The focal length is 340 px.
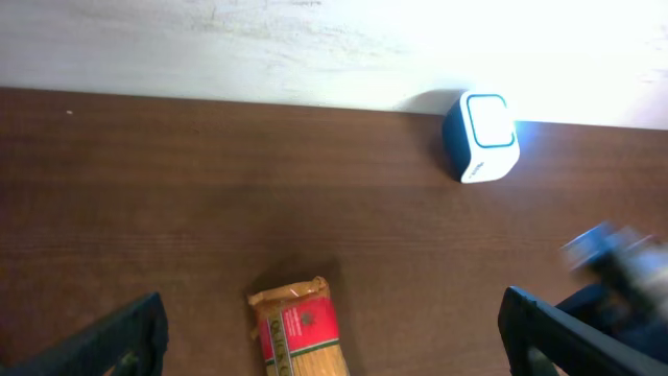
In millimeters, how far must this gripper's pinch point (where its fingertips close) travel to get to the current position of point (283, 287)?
291

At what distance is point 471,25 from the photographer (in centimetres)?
45.7

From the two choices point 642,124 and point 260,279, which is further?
point 642,124

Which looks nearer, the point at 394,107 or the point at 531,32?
the point at 531,32

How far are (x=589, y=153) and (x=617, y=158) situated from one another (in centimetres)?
6.3

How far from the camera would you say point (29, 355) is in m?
0.321

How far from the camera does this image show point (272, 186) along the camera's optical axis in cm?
46.7

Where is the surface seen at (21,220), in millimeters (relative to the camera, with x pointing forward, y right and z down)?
(379, -355, 36)

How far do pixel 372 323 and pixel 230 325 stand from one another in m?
0.162

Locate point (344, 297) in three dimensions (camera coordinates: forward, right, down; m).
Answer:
(0.410, 0.011, 0.130)

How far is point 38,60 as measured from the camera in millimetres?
441

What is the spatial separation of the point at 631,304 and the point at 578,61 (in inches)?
19.30

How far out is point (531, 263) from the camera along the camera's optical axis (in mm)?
487

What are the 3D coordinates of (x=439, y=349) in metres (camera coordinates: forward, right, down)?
(0.401, 0.124, 0.190)

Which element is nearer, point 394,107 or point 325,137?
point 325,137

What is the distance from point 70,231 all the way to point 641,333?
1.691 ft

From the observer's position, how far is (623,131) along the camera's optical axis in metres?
0.698

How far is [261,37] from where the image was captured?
17.43 inches

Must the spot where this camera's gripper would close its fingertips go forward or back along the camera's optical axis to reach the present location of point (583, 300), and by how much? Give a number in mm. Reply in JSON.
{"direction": "forward", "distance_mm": 156}

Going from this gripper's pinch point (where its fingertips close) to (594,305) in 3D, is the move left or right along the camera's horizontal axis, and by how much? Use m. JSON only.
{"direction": "right", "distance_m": 0.187}

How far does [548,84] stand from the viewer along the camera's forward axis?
0.571 metres

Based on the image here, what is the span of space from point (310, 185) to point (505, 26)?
348 mm

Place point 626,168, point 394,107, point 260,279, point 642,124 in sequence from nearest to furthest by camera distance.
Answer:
point 260,279 < point 394,107 < point 626,168 < point 642,124

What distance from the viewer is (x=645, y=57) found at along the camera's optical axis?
1.770 ft

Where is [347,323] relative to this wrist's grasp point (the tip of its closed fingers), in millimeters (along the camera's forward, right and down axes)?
(300, 14, 123)

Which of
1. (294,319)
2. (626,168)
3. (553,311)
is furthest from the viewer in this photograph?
(626,168)

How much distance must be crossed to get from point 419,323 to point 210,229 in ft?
0.921
